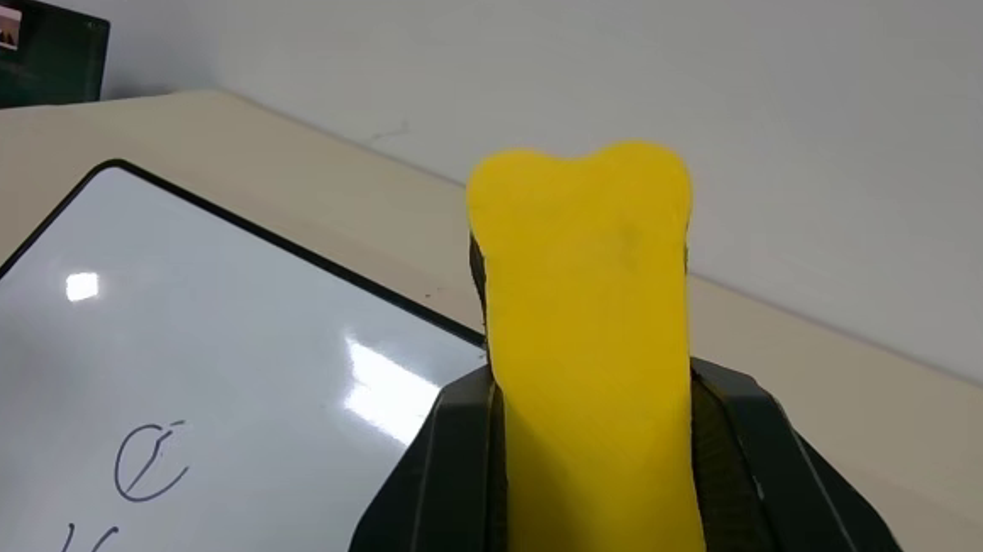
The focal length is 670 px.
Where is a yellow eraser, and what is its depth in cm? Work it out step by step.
Position in the image: (580, 237)
Edges: (503, 393), (688, 385)
Span in pixels = √((688 − 503)² + (393 − 385)²) = 185 px
Real span ≈ 2.4 cm
Depth = focal length × real span ÷ span in pixels = 670 × 2.4 ÷ 185 = 8.7 cm
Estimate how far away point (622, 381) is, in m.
0.09
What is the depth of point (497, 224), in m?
0.10
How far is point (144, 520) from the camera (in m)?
0.23
